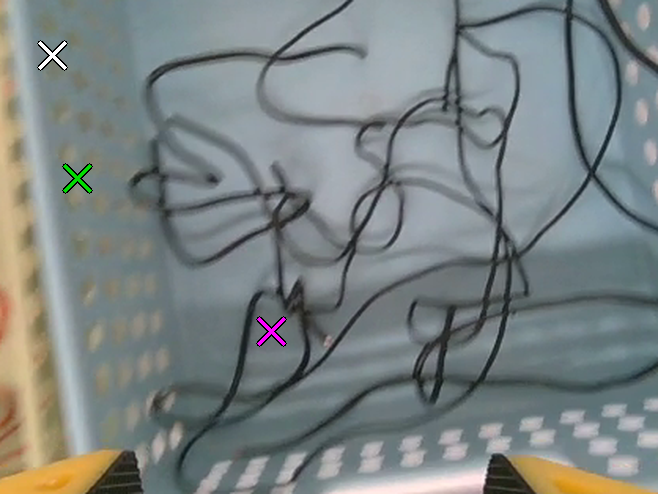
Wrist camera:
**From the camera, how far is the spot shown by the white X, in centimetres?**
20.2 centimetres

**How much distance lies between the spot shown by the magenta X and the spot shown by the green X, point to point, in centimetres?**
9.8 centimetres

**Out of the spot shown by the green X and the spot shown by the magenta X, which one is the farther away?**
The spot shown by the magenta X

